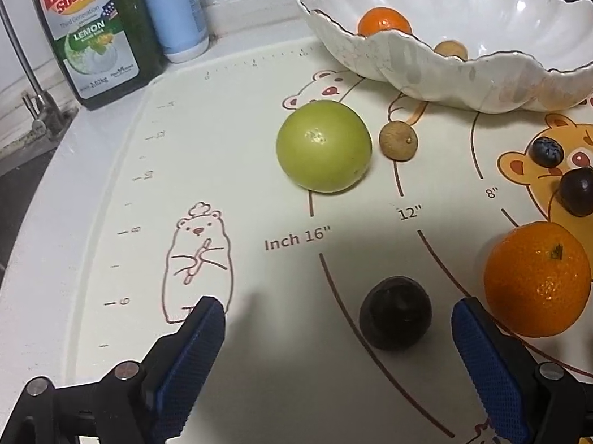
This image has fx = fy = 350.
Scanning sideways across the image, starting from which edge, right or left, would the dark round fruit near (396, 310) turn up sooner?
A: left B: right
B
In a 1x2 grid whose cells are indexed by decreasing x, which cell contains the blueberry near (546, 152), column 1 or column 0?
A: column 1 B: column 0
B
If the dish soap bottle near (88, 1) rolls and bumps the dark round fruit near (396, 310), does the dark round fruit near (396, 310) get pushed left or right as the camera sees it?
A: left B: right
B
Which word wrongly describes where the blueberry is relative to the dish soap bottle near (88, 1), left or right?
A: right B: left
B
